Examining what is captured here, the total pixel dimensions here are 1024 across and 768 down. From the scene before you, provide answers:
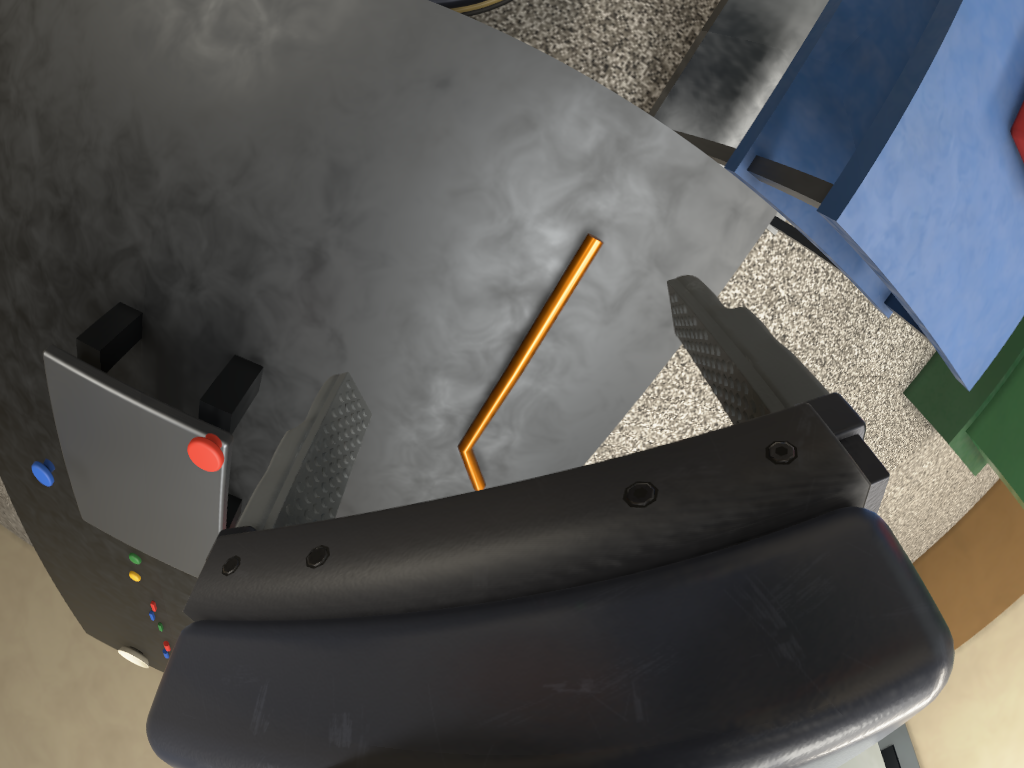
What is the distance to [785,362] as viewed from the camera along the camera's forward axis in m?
0.09

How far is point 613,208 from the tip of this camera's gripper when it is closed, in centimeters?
36.3

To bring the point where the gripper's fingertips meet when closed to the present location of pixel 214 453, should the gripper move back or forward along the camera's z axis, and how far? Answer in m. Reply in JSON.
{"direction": "forward", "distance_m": 0.225}

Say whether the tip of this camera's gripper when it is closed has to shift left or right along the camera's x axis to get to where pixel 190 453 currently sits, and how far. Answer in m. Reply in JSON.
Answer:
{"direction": "left", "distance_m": 0.309}

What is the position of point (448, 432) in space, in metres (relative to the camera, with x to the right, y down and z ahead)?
(-0.084, 0.064, 0.623)

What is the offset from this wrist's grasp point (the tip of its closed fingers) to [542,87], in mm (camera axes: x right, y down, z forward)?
(30, -270, 231)

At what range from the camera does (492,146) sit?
0.42m

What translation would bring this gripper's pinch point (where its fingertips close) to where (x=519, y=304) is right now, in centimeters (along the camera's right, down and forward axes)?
(1.0, -7.7, 36.4)

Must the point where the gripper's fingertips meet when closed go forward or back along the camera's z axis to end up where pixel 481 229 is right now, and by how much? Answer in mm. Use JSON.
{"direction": "forward", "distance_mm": 313}

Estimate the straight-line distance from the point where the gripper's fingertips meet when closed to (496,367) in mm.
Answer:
411

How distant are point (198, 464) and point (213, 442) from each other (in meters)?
0.04

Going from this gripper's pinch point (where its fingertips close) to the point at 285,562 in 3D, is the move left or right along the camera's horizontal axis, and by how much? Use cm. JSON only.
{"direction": "left", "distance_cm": 3.6}

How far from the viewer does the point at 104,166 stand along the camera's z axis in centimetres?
38.0

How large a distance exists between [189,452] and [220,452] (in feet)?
0.11

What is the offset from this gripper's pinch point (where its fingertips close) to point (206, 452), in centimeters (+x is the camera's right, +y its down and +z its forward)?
(-28.7, 7.6, 22.3)

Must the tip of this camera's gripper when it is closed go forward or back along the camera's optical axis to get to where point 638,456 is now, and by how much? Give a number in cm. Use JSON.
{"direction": "back", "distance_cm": 8.9}

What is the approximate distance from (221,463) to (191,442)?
0.119 feet

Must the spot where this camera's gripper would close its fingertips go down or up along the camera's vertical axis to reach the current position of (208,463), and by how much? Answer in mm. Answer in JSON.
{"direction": "down", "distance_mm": 88}

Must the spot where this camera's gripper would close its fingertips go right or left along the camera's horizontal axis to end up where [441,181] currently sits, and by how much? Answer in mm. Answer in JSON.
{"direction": "left", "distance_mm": 69}

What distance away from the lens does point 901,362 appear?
161.8 centimetres
